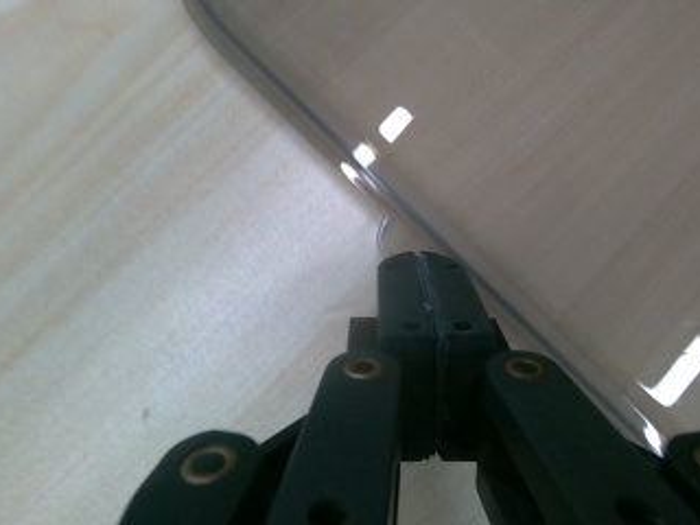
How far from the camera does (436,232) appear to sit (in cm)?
11.8

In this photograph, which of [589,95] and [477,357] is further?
[589,95]

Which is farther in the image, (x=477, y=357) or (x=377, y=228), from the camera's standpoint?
(x=377, y=228)

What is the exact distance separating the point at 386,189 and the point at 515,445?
0.076m

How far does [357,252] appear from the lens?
0.117 m

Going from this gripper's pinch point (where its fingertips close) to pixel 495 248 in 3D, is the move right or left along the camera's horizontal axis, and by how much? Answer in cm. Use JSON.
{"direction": "right", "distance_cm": 2.2}

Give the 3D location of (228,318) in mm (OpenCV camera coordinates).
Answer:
(-29, 13, 115)

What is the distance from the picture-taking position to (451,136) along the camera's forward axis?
0.122 metres

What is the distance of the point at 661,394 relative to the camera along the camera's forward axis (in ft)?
0.371

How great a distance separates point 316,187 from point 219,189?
0.024m

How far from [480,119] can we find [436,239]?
0.034 m

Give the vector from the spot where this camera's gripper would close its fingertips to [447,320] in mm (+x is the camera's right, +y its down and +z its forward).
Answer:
(0, 2, -38)

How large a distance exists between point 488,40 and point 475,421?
0.102m

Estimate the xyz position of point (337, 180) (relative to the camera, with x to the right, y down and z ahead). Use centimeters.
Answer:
(-0.3, -2.1, 12.0)

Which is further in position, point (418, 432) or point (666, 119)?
point (666, 119)

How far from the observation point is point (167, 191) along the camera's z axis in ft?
0.389

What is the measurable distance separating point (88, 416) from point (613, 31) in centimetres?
16.6

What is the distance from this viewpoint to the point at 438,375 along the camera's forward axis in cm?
7.3

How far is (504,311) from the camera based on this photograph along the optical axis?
11.6cm

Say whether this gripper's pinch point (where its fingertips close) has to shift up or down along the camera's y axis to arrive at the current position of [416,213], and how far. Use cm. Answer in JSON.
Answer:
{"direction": "up", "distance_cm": 2.0}

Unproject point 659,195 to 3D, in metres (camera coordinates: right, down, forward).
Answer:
(0.081, -0.018, 0.120)

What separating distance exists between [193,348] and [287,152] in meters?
0.053

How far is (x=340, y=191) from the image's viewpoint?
0.391ft

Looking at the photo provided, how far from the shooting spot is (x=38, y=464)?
0.360 feet

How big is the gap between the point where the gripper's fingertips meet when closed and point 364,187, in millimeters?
30
